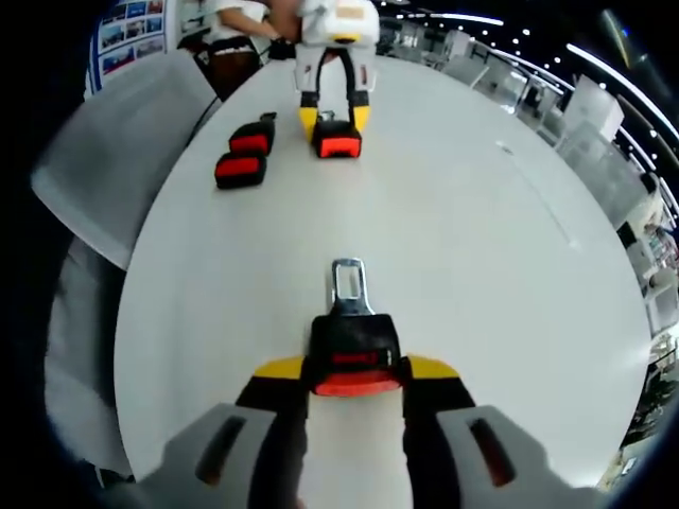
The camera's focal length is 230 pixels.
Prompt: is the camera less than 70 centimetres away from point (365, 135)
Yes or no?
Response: yes

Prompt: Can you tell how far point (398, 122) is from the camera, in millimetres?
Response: It's about 333 millimetres away.

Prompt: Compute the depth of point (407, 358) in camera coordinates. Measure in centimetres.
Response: Estimated at 10.2 centimetres.

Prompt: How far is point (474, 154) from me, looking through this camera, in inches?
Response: That's 12.3 inches.

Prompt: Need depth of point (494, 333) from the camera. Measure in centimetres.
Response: Point (494, 333) sits about 14.9 centimetres away.

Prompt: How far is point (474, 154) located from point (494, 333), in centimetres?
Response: 31.0 centimetres or so.

